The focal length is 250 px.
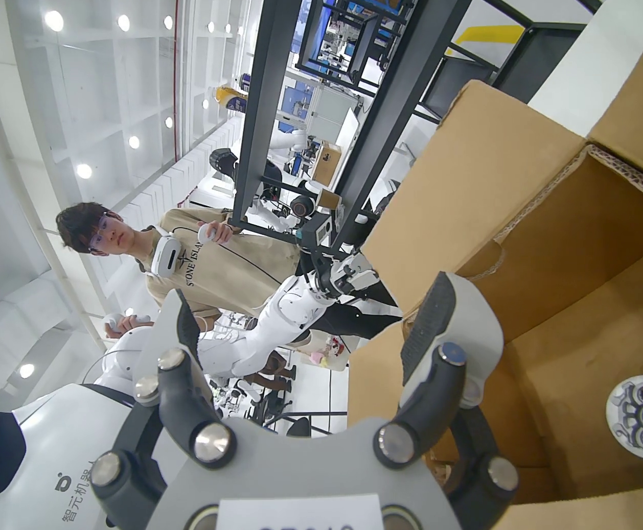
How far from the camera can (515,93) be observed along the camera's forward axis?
69.0 cm

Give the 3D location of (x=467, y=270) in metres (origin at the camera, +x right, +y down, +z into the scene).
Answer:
(0.142, 0.008, 0.237)

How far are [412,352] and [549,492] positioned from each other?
29.4 cm

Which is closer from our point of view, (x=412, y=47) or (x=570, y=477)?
(x=570, y=477)

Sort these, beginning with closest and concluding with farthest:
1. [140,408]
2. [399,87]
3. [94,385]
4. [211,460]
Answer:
[211,460], [140,408], [94,385], [399,87]

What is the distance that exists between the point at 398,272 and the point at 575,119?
1.111ft

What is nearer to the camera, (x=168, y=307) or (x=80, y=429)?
(x=168, y=307)

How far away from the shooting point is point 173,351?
79 mm

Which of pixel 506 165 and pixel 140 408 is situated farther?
pixel 506 165

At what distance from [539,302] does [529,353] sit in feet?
0.257

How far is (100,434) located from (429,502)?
0.496 m

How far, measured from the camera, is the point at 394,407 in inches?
10.32

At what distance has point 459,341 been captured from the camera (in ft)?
0.246

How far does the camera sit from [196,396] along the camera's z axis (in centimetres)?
6.8

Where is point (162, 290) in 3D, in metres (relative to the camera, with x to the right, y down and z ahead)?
(-0.584, 0.103, 0.897)

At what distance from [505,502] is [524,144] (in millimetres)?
224

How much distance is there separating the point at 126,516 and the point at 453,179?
27.6cm

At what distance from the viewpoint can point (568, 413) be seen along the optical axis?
0.236m

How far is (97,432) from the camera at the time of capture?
339mm

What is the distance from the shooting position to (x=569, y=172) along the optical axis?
16.2 cm

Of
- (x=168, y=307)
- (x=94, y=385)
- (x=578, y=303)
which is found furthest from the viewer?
(x=94, y=385)

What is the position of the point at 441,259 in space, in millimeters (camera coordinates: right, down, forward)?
(122, -3, 250)

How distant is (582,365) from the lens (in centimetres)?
23.6
